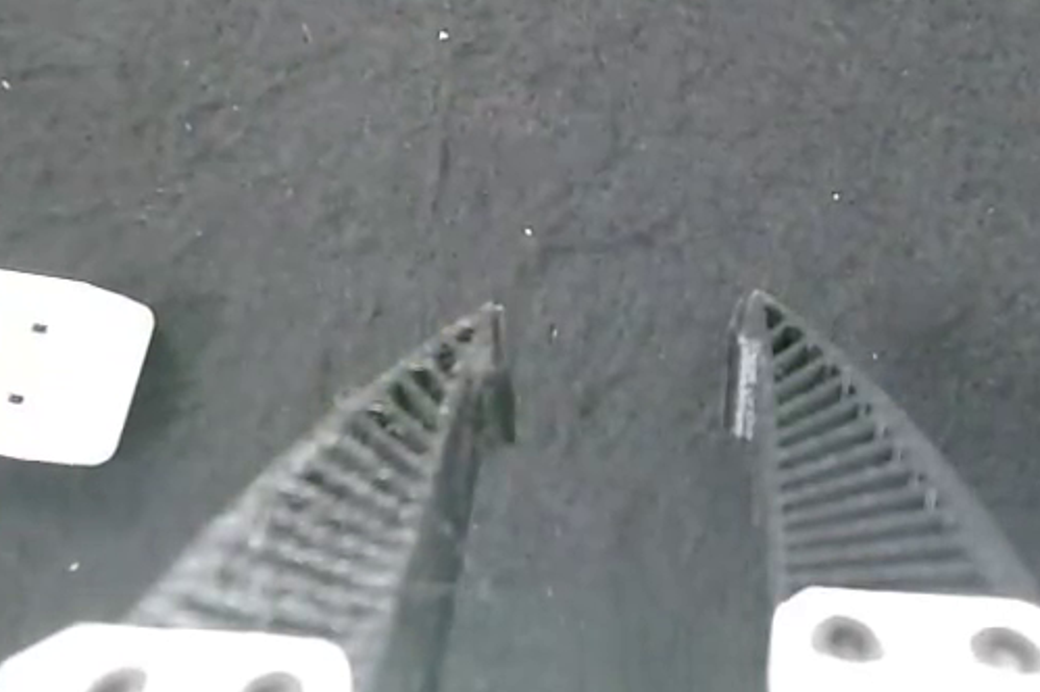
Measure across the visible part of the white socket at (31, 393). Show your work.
True size: about 2.9 cm
Endpoints: (21, 460), (49, 278)
Size in the image = sqrt((49 - 21)^2 + (460 - 278)^2) = 184 px
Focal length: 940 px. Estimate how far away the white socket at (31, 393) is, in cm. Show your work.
Depth = focal length * true size / size in the image = 940 * 2.9 / 184 = 14.8 cm
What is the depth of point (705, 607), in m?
0.156
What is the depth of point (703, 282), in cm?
17.3
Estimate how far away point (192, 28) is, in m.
0.197
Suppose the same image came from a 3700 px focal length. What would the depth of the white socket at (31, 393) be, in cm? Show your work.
Depth = focal length * true size / size in the image = 3700 * 2.9 / 184 = 58.3 cm
